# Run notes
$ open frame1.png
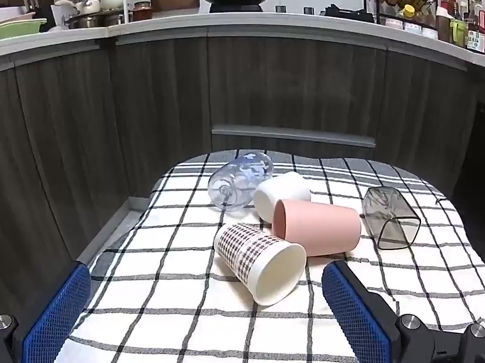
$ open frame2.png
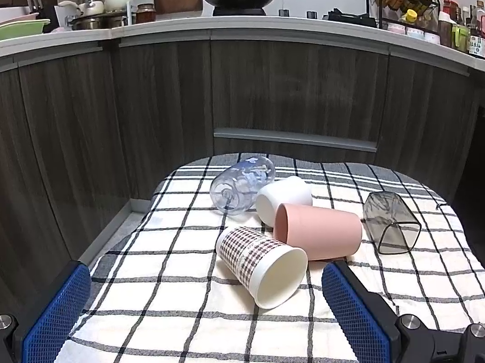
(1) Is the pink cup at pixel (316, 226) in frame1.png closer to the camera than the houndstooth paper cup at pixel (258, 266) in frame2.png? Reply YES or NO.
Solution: NO.
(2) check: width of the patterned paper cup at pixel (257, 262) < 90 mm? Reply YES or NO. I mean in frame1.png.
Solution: YES.
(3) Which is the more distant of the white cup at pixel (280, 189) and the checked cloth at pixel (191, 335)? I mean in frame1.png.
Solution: The white cup.
